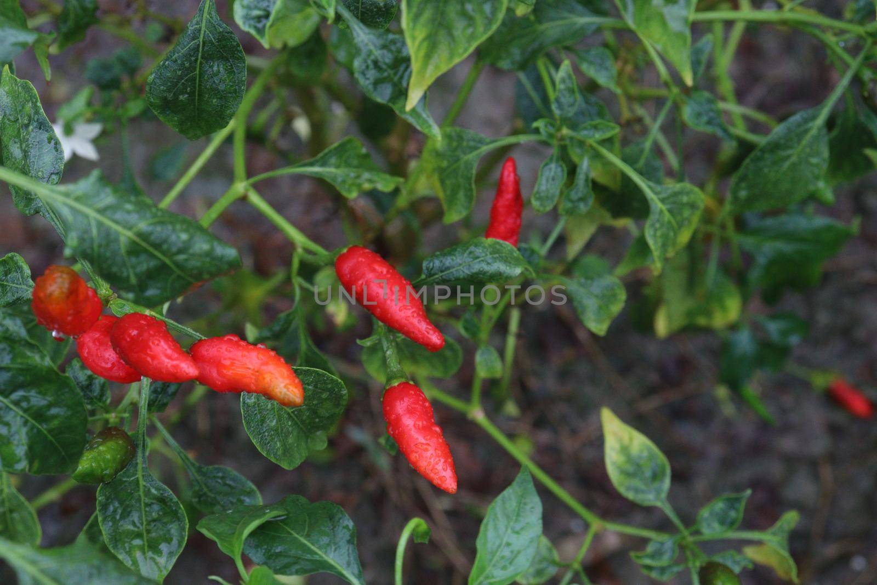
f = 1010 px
Find the depth of the green stem at (198, 163).
=> 29.7 centimeters
Looking at the red chili pepper at (246, 369), how wide is it?
=> 1.0 centimeters
Work out how long the red chili pepper at (246, 369) is.
=> 2.6 centimeters
how wide the green stem at (198, 163) is?
=> 0.3 centimeters
I'd like to know the distance between the glossy green leaf at (137, 241) and the red chili pepper at (246, 369).
=> 3.7 centimeters
At what distance from the camera does the glossy green leaf at (137, 241) appear?
=> 19.4 centimeters
